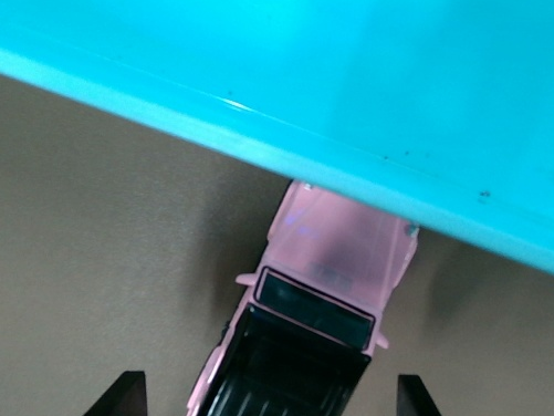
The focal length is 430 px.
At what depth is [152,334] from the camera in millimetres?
189

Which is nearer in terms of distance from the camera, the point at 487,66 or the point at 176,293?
the point at 487,66

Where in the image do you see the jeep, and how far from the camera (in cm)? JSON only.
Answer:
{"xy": [301, 370], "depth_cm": 13.2}

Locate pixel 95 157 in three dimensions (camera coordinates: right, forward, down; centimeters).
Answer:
(-7.4, 18.0, -2.0)

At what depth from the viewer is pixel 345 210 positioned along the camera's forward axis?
0.144m

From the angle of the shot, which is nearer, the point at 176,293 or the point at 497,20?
the point at 497,20

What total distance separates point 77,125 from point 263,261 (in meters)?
0.098

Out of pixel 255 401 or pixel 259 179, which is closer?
pixel 255 401

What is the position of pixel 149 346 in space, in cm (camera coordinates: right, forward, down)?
(-5.6, 19.0, 6.1)

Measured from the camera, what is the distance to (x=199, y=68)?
0.560ft

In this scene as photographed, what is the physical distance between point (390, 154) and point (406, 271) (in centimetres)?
4.9

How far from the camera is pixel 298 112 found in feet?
0.556

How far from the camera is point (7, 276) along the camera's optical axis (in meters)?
0.191

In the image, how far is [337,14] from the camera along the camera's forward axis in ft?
0.537

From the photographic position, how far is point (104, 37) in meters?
0.172

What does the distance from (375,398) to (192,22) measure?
0.570 ft

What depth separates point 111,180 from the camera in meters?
0.181

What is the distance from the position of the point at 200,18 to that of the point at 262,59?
0.092 ft
